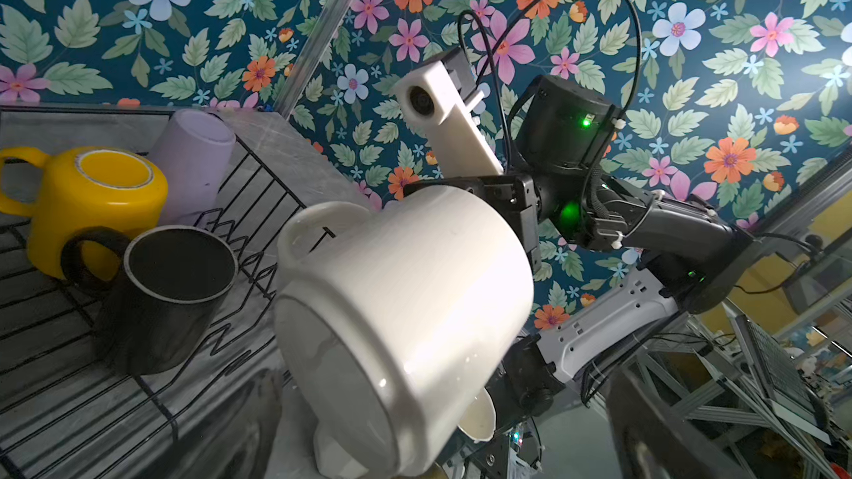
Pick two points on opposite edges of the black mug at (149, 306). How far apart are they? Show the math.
Real span ≈ 11.8 cm
Opposite edges: (148, 230), (151, 373)
Span in pixels = sqrt((151 - 148)^2 + (373 - 230)^2) = 143 px
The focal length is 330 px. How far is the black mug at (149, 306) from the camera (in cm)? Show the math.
Distance from the camera = focal length * real span / span in pixels = 330 * 11.8 / 143 = 27.2 cm
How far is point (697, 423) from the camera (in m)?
3.047
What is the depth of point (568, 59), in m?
0.701
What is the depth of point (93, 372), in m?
0.290
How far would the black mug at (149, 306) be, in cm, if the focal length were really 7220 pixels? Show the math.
Distance from the camera = focal length * real span / span in pixels = 7220 * 11.8 / 143 = 595.8 cm
